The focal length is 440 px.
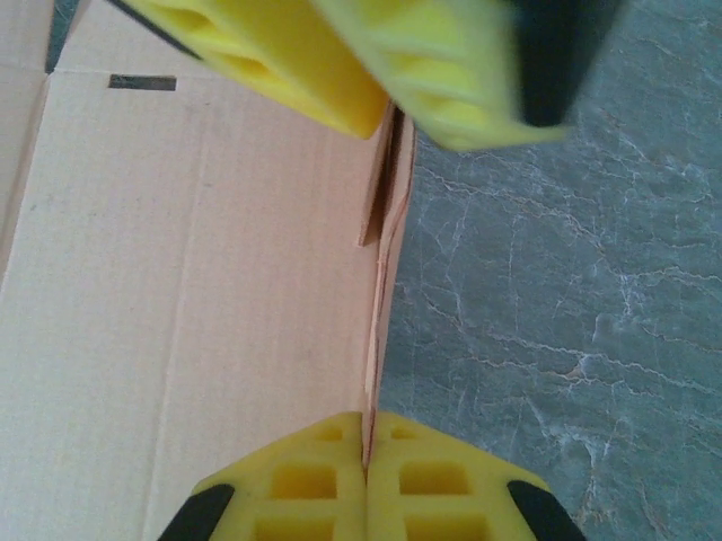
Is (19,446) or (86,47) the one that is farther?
(86,47)

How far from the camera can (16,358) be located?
0.401 ft

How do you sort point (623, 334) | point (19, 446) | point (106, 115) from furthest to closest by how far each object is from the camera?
point (623, 334), point (106, 115), point (19, 446)

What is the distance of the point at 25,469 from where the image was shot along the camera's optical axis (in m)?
0.12

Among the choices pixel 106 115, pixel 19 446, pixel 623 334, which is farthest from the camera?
pixel 623 334

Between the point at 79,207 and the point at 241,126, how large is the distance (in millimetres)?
57

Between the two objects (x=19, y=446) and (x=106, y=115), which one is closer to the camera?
(x=19, y=446)

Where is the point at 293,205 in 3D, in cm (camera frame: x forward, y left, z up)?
(12.9, 2.1, 1.8)

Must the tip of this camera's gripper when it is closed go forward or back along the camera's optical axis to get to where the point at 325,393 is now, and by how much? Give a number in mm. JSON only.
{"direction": "forward", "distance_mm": 24}

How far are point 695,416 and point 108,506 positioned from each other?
20.6 centimetres

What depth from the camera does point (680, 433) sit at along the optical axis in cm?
16.8

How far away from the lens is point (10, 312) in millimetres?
126

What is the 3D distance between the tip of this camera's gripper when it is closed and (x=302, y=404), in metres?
0.03

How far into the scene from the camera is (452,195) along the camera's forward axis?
0.607ft

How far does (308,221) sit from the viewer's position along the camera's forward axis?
0.420ft

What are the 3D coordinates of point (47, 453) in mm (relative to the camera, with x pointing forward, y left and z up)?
(117, 85, -50)

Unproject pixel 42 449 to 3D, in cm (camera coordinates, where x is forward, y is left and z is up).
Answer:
(11.7, 8.7, -4.9)

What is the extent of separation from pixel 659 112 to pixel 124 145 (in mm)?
258

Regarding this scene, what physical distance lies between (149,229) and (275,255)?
0.04 m

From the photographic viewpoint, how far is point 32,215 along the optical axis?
0.14 metres

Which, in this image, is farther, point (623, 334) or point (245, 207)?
point (623, 334)

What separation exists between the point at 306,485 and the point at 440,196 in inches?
5.32

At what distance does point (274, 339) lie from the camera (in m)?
0.12

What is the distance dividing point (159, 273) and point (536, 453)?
0.14m

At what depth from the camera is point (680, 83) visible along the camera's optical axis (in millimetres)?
248

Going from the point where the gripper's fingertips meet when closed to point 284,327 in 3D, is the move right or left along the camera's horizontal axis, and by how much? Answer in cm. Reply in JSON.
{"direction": "left", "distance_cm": 2.3}

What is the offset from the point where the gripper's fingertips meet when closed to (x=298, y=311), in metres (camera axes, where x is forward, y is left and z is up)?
(0.030, 0.019, 0.023)
